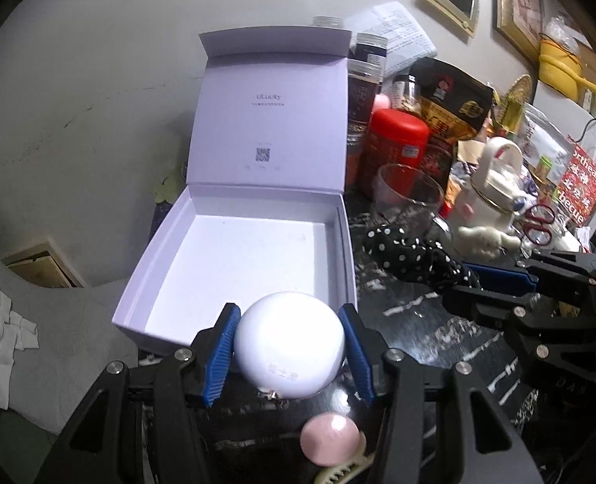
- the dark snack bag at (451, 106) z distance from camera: 0.303 m.
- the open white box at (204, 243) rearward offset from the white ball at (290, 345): 0.230 m.
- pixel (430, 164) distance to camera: 0.376 m.
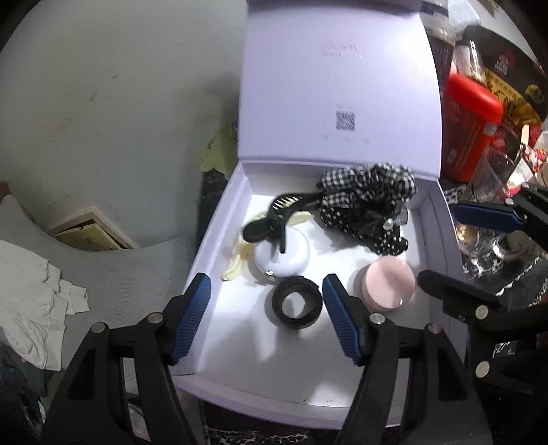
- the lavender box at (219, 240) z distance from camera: 0.194 m.
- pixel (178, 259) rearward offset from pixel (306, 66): 0.396 m.
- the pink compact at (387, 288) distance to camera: 0.155 m.
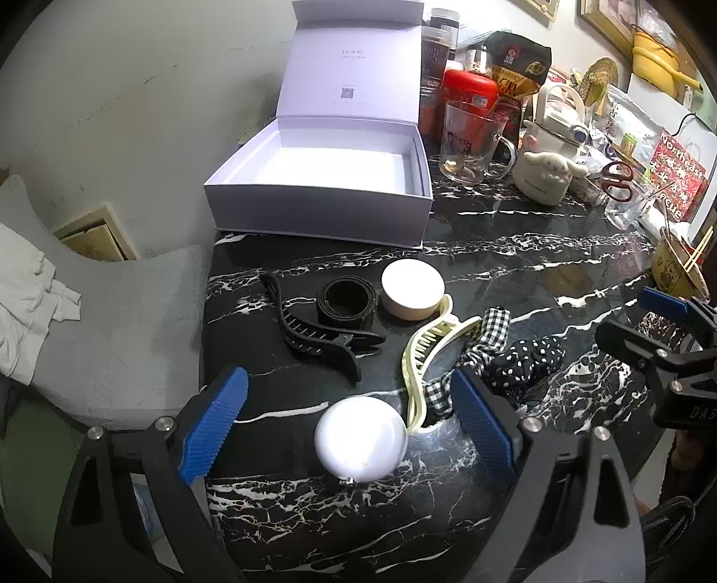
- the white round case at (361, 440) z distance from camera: 0.126 m.
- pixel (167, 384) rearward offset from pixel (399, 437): 0.308 m.
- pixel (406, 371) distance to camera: 0.178 m.
